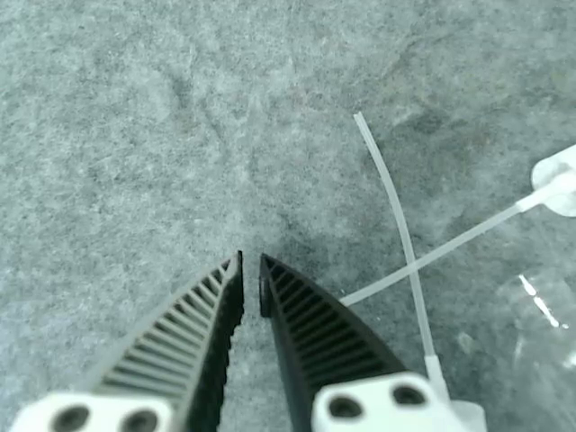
Based on this photo, what's the distance between point 200,66 and point 90,130? I need it in m. Number only.

0.052

For point 507,82 and point 175,404, whose distance to the camera is larger?

point 507,82

As seen in the photo, which lies farther from the camera: point 130,409 or point 279,92?

point 279,92

Let me know the depth of point 237,354. I need it in m. Number only.

0.146

Along the viewing direction, how far away is point 90,130? I need it in m. Number only.

0.165

